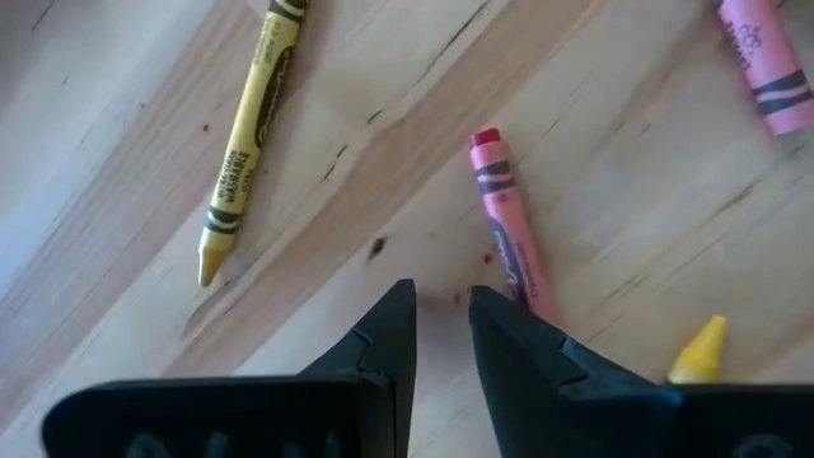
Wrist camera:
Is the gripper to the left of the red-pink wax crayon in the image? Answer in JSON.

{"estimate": true}

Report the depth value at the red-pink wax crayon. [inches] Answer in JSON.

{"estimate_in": 4.1}

